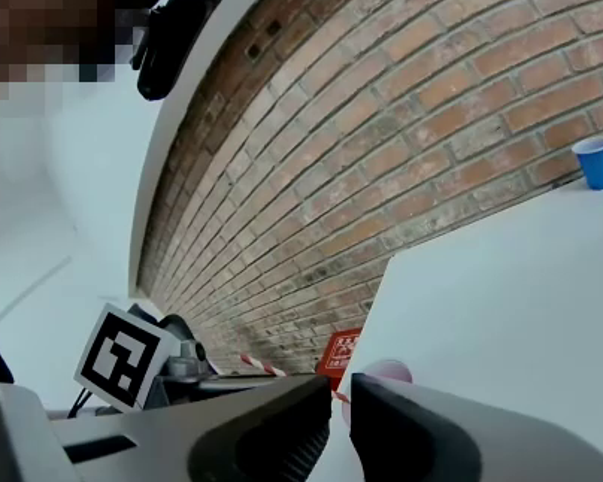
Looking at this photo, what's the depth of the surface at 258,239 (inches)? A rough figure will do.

Around 32 in

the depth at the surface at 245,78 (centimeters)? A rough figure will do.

Around 55 cm

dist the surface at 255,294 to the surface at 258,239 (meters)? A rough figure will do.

Around 0.33 m

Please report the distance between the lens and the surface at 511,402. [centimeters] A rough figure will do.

Around 12 cm

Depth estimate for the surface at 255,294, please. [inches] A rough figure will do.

Around 40 in

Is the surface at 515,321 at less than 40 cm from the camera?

Yes

